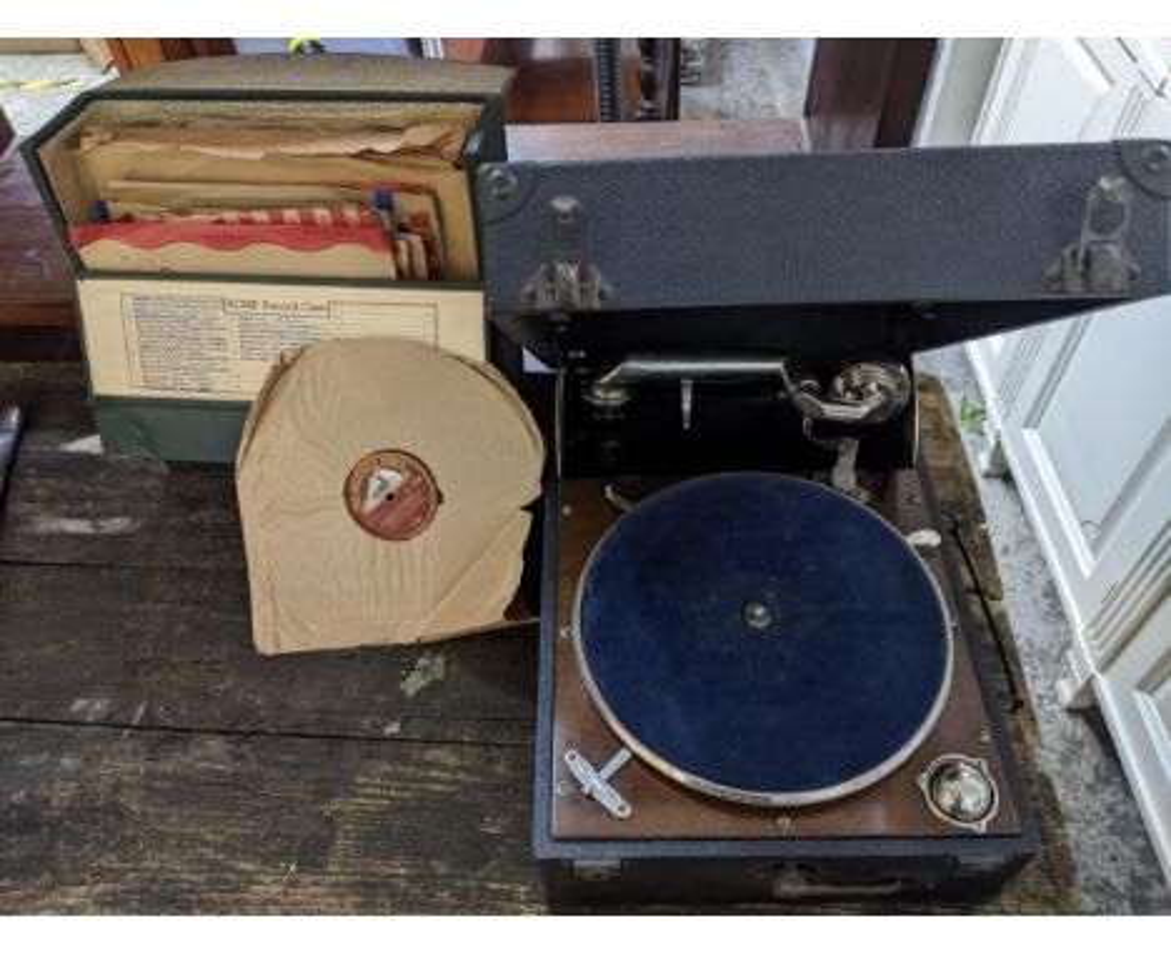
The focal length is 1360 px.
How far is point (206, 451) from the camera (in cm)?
105.5
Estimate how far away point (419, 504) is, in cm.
92.5
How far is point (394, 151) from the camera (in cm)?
95.9
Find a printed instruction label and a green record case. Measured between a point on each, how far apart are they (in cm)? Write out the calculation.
Printed instruction label: pixel (248, 329), depth ≈ 100.9 cm
Green record case: pixel (258, 301), depth ≈ 99.9 cm
Difference in the image plane ≈ 2.1 cm
Depth difference = 100.9 - 99.9 = 1.0 cm
Straight-line distance = √(difference in the image plane² + depth difference²) = √(2.1² + 1.0²) = 2.3 cm
